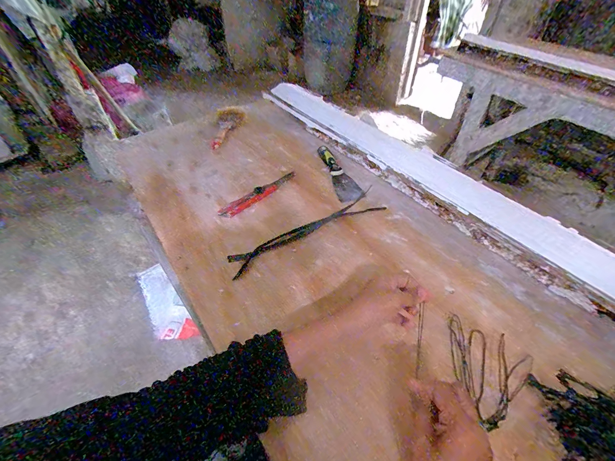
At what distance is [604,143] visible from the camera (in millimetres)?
1649

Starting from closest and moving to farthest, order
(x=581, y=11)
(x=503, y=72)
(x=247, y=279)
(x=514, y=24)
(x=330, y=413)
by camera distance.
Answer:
1. (x=330, y=413)
2. (x=247, y=279)
3. (x=503, y=72)
4. (x=581, y=11)
5. (x=514, y=24)

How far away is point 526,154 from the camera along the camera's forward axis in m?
1.86

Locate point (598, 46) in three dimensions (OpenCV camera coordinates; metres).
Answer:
(1.530, -0.968, 1.533)

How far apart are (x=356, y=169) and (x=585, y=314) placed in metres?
0.47

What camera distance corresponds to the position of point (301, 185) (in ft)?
2.06

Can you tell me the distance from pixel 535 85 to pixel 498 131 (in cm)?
19.5

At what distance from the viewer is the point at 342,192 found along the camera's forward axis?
0.62m

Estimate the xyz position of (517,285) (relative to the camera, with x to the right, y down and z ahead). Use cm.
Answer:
(33.1, 8.7, 45.9)

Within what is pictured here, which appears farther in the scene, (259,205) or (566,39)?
(566,39)

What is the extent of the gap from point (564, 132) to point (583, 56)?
0.39m

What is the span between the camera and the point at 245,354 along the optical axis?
342mm

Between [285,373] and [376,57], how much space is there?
272.6 centimetres

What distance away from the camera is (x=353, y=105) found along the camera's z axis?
8.852 feet

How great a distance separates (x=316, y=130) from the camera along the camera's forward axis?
74.5 cm

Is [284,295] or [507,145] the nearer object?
[284,295]

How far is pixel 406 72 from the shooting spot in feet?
7.89

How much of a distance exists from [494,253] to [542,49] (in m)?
1.83

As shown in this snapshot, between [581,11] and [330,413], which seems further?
[581,11]

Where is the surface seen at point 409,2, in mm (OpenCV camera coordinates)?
(735, -1647, 2101)

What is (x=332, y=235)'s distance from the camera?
0.54 m

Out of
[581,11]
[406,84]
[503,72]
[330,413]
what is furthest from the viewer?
[406,84]

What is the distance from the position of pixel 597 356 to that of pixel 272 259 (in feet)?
1.54
